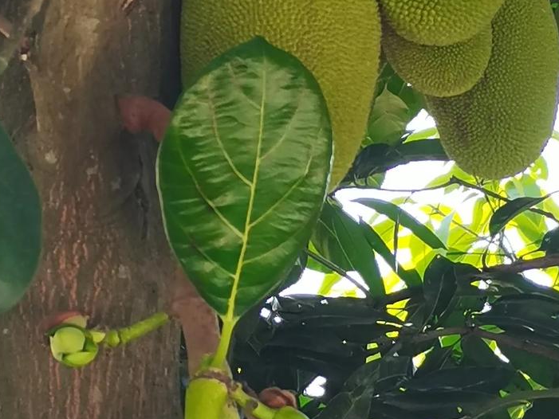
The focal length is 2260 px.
[request] How long is the green leaf at 245,174?
[reply] About 0.2 m.
[request] From this photo, how wide is the green leaf at 245,174?
[reply] The green leaf at 245,174: about 0.1 m.
